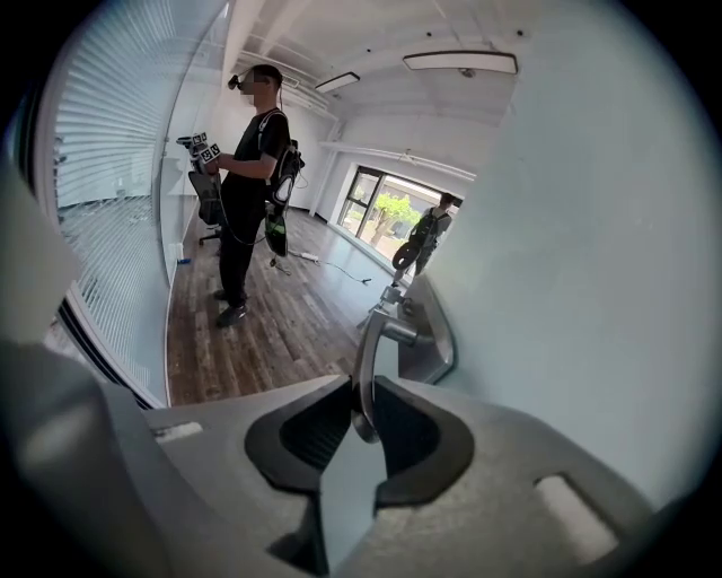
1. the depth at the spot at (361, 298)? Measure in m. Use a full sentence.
In this image, the depth of the spot at (361, 298) is roughly 2.088 m.
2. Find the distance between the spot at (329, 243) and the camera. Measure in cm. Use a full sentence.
In this image, the depth of the spot at (329, 243) is roughly 315.3 cm.
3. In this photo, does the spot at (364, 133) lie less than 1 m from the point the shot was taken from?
no
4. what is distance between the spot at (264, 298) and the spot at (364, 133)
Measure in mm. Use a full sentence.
A straight line from the spot at (264, 298) to the spot at (364, 133) would be 3945 mm long.
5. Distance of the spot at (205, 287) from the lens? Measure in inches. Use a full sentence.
Looking through the camera, the spot at (205, 287) is about 46.5 in away.
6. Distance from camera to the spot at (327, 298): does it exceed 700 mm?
yes
